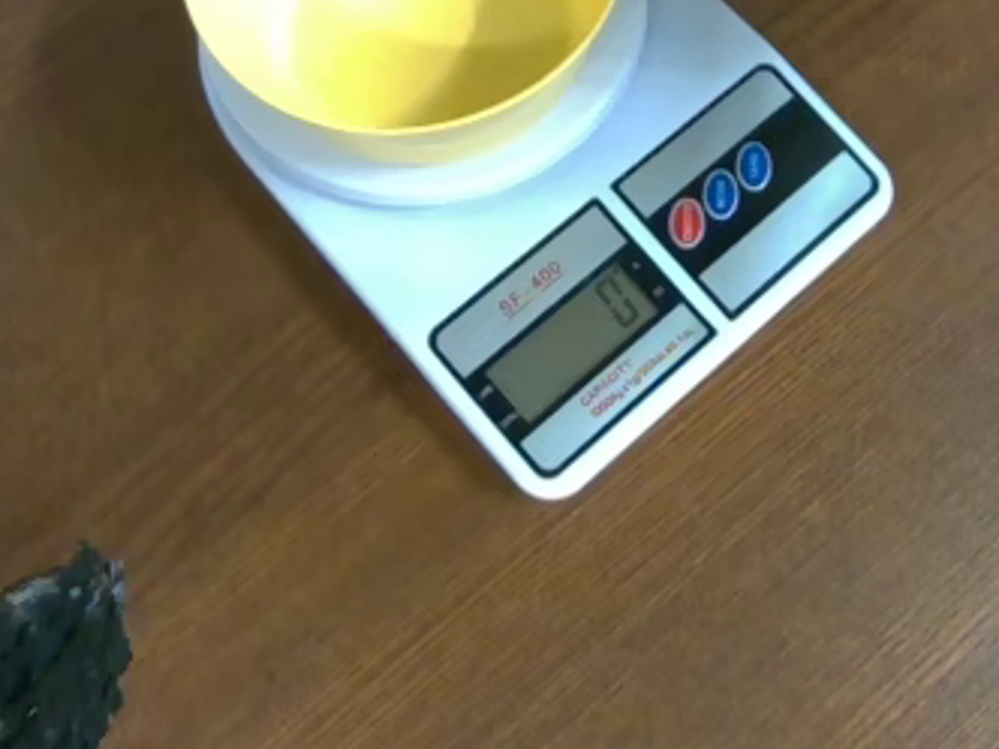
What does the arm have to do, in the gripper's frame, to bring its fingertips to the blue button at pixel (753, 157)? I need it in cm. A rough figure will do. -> 5 centimeters to the right, 3 centimeters down and 22 centimeters forward
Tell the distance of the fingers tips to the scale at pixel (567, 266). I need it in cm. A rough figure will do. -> about 20 centimeters
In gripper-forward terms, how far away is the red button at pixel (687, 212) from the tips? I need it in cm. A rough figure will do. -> about 21 centimeters
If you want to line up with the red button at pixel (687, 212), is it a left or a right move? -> right
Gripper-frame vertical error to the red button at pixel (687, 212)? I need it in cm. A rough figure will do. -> 4 centimeters down
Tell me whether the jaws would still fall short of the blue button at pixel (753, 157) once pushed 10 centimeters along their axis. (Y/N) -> Y
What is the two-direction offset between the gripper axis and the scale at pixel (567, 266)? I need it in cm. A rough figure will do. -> 1 centimeter to the left and 5 centimeters down
